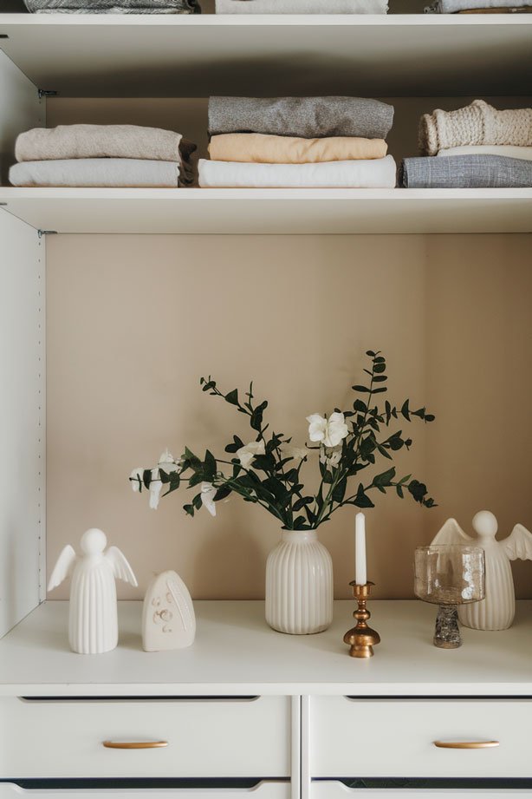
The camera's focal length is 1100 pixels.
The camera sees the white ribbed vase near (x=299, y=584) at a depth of 1.9 m.
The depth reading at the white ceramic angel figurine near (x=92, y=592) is 1.9 m.
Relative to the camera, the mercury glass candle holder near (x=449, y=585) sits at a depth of 1.9 m.
